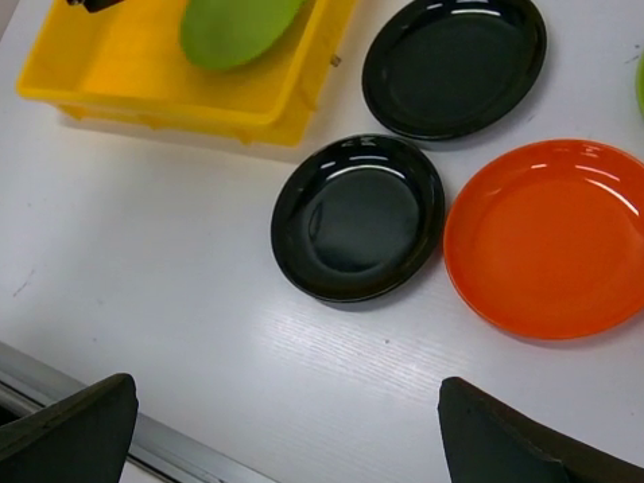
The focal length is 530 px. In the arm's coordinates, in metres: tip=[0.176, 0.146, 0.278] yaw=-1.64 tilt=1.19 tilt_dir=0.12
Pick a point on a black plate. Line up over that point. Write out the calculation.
Black plate: at (357, 215)
Spot straight below the gripper: (451, 438)
Error right in the picture ≈ -0.065 m
Error up in the picture ≈ 0.186 m
Picture right, in the arm's axes = (cos(yaw), sin(yaw)) = (cos(-1.64), sin(-1.64)) = (-0.069, -0.998)
Picture up, in the arm's axes = (-sin(yaw), cos(yaw)) = (0.998, -0.069)
Move = error right · picture right + error up · picture up = -0.065 · (-0.069, -0.998) + 0.186 · (0.998, -0.069) = (0.190, 0.052) m
New position = tip + move = (0.176, 0.146) + (0.190, 0.052) = (0.366, 0.198) m
Length of the move = √(0.190² + 0.052²) = 0.197 m
Lined up before the move (within 0.02 m)? 0.197 ≥ 0.02, so no
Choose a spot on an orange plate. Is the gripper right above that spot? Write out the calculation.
Orange plate: at (561, 236)
Spot straight below the gripper: (451, 438)
Error right in the picture ≈ 0.087 m
Error up in the picture ≈ 0.142 m
Picture right, in the arm's axes = (cos(yaw), sin(yaw)) = (cos(-1.64), sin(-1.64)) = (-0.069, -0.998)
Picture up, in the arm's axes = (-sin(yaw), cos(yaw)) = (0.998, -0.069)
Move = error right · picture right + error up · picture up = 0.087 · (-0.069, -0.998) + 0.142 · (0.998, -0.069) = (0.136, -0.097) m
New position = tip + move = (0.176, 0.146) + (0.136, -0.097) = (0.312, 0.049) m
Length of the move = √(0.136² + (-0.097)²) = 0.167 m
Lined up (within 0.02 m)? 0.167 ≥ 0.02, so no
